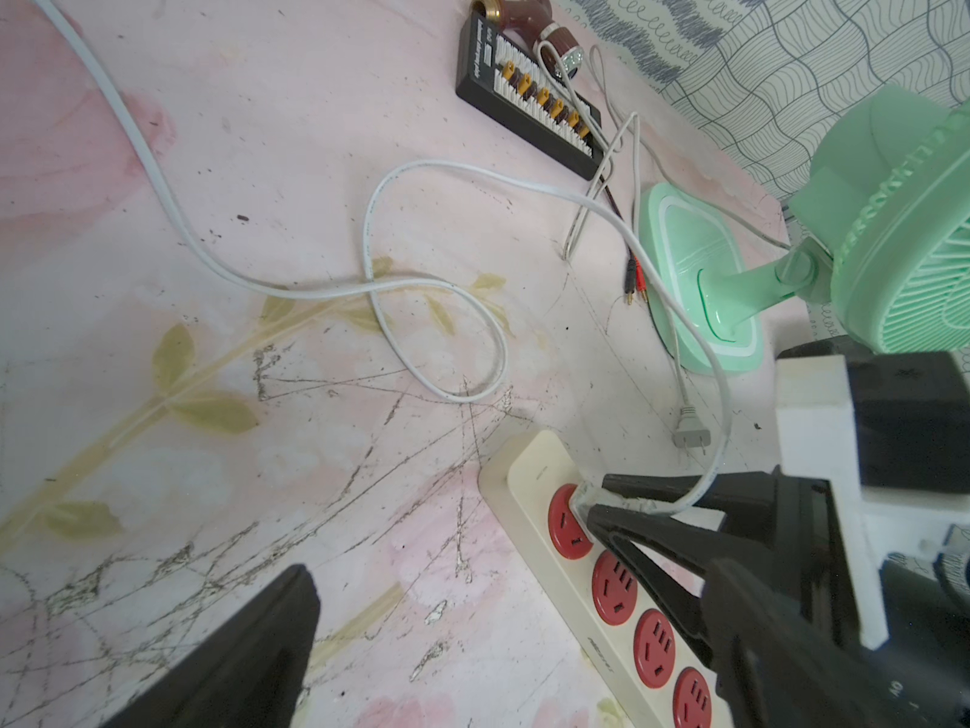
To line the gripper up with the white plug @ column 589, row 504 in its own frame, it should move 4.1cm right and 7.4cm down.
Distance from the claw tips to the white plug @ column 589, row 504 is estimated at 12.7cm.
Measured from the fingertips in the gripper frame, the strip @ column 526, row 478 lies 0.8cm right, 6.5cm down and 10.3cm forward.
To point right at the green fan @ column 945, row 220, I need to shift 24.2cm right and 4.8cm up.
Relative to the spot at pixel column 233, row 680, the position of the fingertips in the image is higher.
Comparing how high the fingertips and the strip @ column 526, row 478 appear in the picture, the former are lower.
